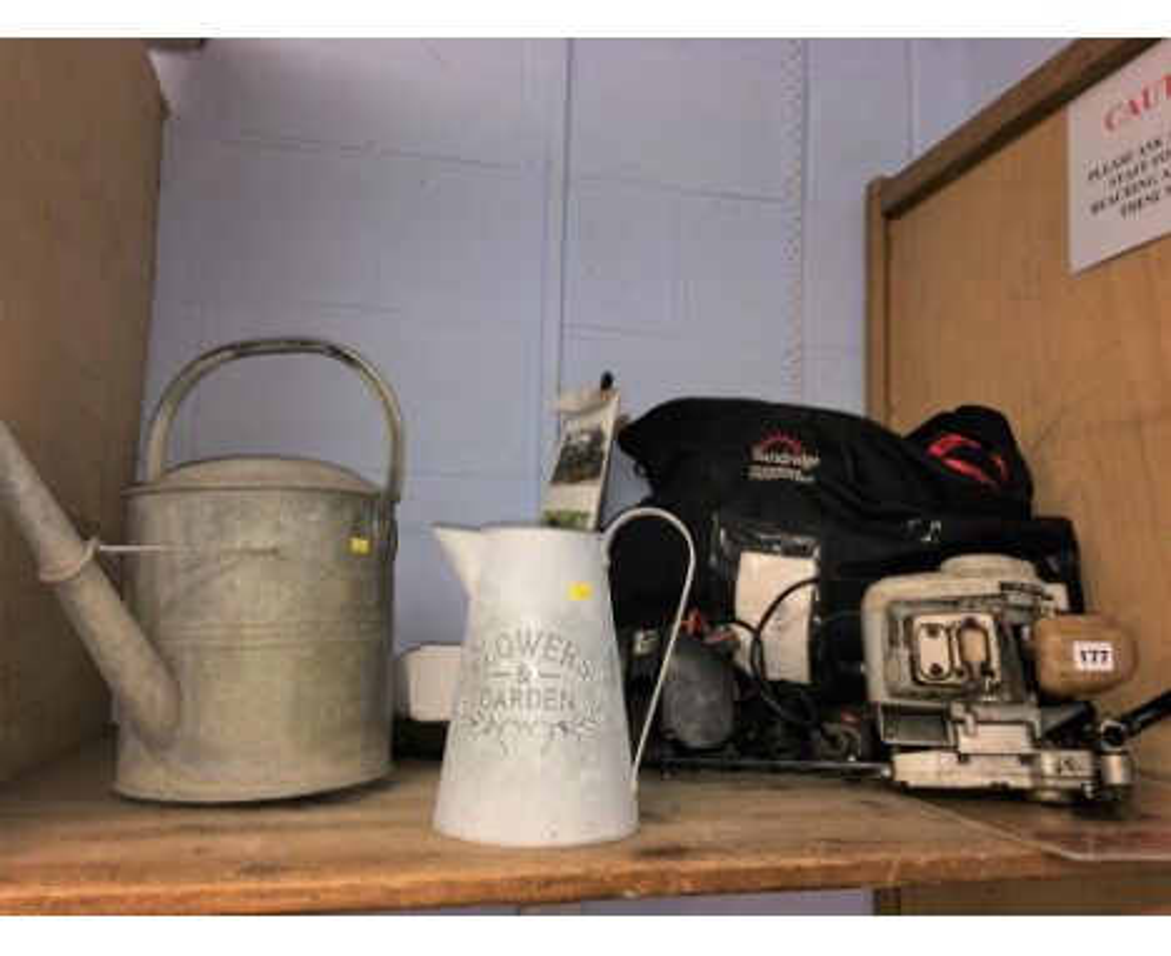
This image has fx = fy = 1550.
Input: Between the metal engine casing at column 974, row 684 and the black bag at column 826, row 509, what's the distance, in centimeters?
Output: Around 29.2cm, point to point.
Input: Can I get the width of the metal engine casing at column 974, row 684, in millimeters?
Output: 231mm or so.
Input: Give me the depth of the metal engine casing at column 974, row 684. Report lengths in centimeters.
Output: It's roughly 130.5cm from the lens.
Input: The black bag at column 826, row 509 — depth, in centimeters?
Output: Its depth is about 154.4cm.
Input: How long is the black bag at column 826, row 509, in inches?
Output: 17.6in or so.
